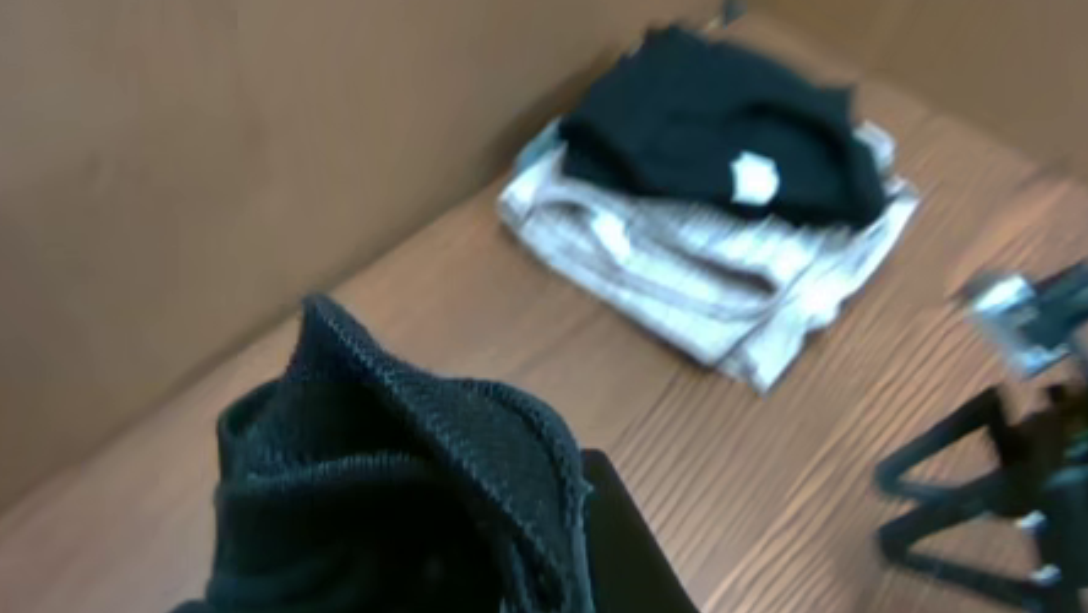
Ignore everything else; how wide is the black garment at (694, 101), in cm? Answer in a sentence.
Edge to edge, the black garment at (694, 101) spans 23.5 centimeters.

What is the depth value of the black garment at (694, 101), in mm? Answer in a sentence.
The black garment at (694, 101) appears at a camera distance of 654 millimeters.

